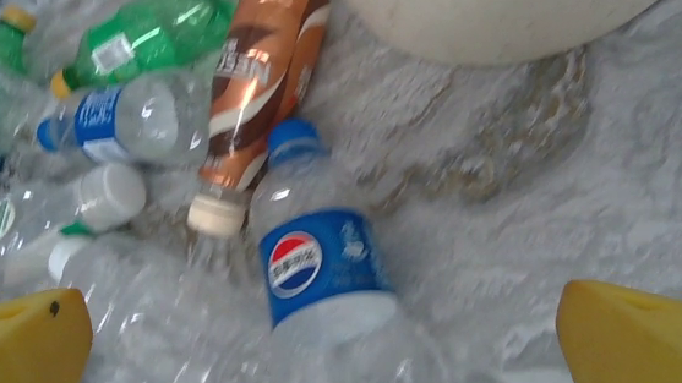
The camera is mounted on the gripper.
Seen from behind a backlit sign showing this photo, does the white cap near (112, 191) appear to the right or left of the blue-capped bottle near (350, 356)?
=> right
If this camera image were flipped horizontally twice, which side of the blue-capped bottle near (350, 356) would the white cap near (112, 191) be on: left or right?
=> left
If the left half of the photo were blacked out, could you still see the green bottle near (168, 28)?
=> no
A horizontal line sweeps up the photo from the bottom edge. Which of the blue-capped bottle near (350, 356) or the white cap near (112, 191) does it touch first?
=> the blue-capped bottle
A curtain is raised over the photo from its bottom edge. Which of the green bottle near (168, 28) or the blue-capped bottle near (350, 356) gets covered first?
=> the blue-capped bottle
